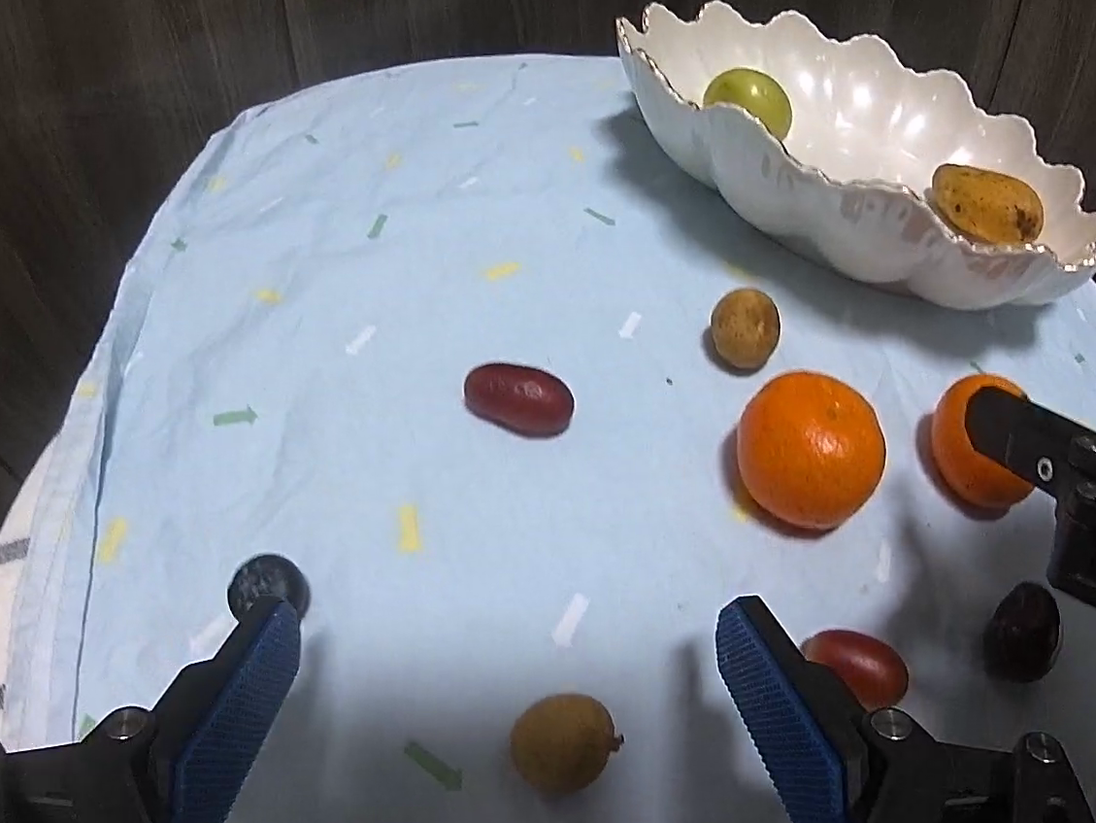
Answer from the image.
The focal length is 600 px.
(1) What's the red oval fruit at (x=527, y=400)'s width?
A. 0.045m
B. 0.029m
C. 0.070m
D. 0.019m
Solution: D
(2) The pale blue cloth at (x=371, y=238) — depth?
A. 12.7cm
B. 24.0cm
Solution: B
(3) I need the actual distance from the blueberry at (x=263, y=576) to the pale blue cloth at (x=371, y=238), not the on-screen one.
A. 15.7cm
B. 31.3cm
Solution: A
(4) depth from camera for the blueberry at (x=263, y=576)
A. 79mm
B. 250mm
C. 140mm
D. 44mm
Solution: C
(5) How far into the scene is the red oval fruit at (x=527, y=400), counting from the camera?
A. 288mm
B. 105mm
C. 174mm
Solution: C
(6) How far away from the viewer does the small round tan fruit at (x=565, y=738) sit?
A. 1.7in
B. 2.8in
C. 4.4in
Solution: C
